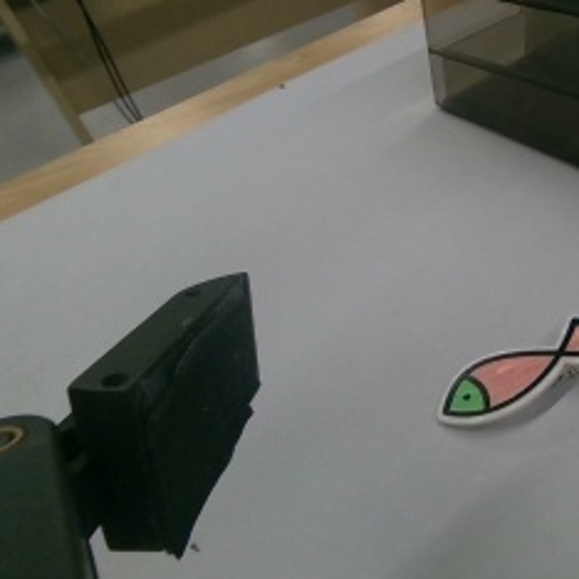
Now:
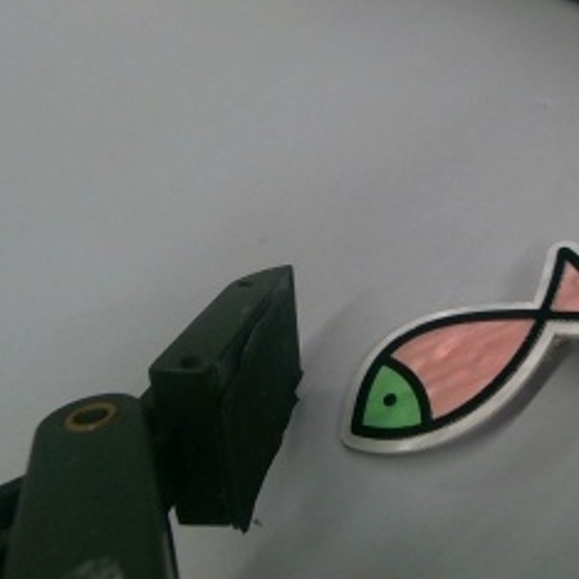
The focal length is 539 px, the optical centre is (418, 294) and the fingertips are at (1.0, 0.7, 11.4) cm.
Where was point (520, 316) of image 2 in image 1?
[546, 353]
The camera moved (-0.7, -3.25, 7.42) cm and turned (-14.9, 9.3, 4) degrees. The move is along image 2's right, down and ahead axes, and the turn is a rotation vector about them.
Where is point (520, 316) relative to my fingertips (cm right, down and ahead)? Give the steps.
In image 1: (546, 353)
Lens distortion: small
Without the rotation = (546, 353) rotated by (14.9, -9.3, -4) degrees = (455, 206)
Shift in y = 206 - 316 = -110 px
Pixels from centre = 206 - 294 = -88 px
Depth = (focal length * move down - pixels from centre * move ahead) / shift = (539 * (-3.25) - (-88) * 7.42) / (-110) = (-1751.75 - (-652.96)) / (-110) = -1098.79 / (-110) = 10.0 cm
Right of the camera = (x - centre x) * depth / focal length = (520 - 418) * 10.0 / 539 = 1.9 cm
Down from the camera = (y - centre y) * depth / focal length = (316 - 294) * 10.0 / 539 = 0.4 cm
Offset = (right, down, depth) - fingertips = (1.9, 0.4, 10.0) - (1.0, 0.7, 11.4) = (0.9, -0.3, -1.4) cm
Between the fingers? yes
